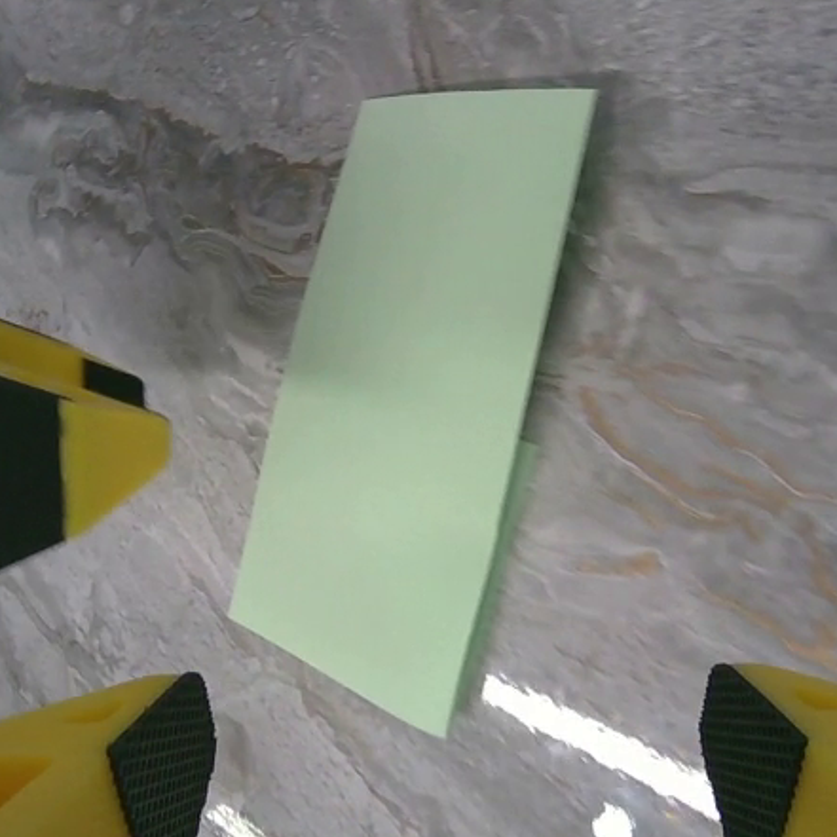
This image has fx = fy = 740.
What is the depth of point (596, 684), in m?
0.207
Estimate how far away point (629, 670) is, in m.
0.202
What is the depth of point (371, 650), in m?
0.249
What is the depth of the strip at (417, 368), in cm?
24.3
